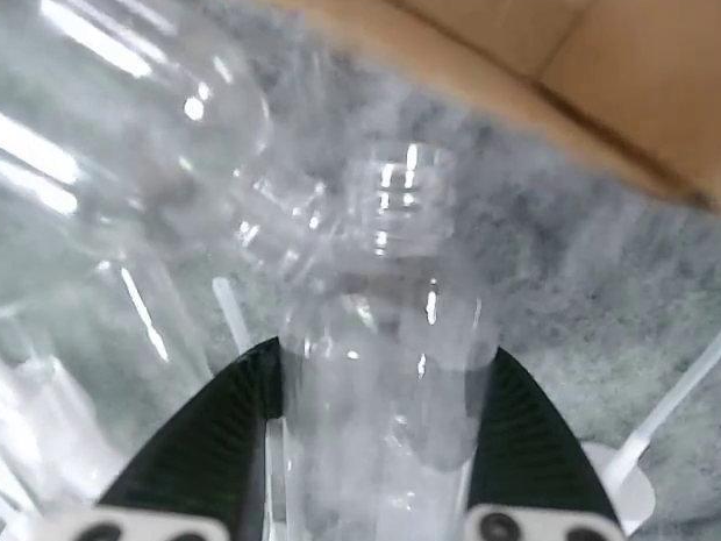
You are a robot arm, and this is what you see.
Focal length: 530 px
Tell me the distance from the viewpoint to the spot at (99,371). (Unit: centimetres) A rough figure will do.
about 15cm
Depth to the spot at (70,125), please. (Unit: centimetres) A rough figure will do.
about 11cm
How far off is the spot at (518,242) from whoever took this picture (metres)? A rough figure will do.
about 0.12m
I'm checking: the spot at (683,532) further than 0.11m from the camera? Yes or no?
yes
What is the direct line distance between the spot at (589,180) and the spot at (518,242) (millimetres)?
about 20mm
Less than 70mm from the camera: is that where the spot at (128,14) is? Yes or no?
no
